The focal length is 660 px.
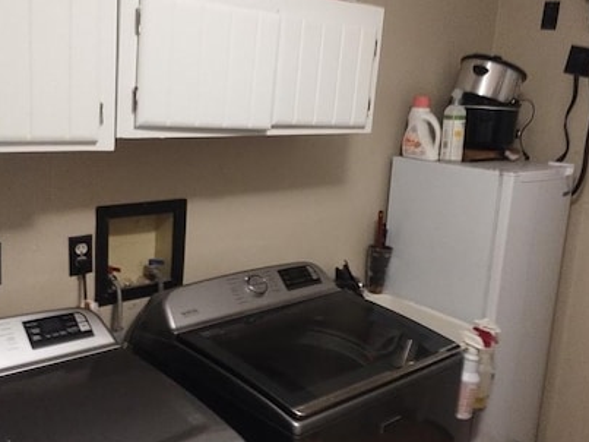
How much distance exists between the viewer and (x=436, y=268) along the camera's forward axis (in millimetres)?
2382

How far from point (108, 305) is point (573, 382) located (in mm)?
1959

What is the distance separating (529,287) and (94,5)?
1789 millimetres

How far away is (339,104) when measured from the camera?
6.06 feet

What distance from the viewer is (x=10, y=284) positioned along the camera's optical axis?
5.32ft

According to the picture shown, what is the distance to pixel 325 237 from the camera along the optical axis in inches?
93.1

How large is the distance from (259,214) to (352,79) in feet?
1.74

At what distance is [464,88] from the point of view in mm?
2513

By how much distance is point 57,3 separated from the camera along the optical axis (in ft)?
4.09

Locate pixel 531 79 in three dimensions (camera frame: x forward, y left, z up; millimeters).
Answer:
(2770, -989, 588)

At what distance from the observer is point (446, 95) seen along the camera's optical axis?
267 centimetres

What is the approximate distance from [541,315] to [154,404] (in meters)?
1.70

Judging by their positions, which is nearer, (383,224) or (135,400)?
(135,400)

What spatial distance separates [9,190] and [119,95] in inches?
15.8

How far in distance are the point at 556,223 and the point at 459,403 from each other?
820mm

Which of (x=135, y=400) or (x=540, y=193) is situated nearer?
(x=135, y=400)

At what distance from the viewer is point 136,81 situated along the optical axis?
4.63 feet

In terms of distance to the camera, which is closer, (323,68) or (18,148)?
(18,148)

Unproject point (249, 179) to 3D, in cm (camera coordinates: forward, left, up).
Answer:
(206, 14, 13)

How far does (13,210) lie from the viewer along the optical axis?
5.21ft

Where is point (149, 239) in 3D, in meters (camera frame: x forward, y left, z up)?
(1.90, 0.41, -0.05)

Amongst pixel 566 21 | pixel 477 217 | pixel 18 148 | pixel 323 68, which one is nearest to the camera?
pixel 18 148

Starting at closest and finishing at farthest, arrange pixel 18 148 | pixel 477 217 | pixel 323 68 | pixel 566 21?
pixel 18 148 → pixel 323 68 → pixel 477 217 → pixel 566 21
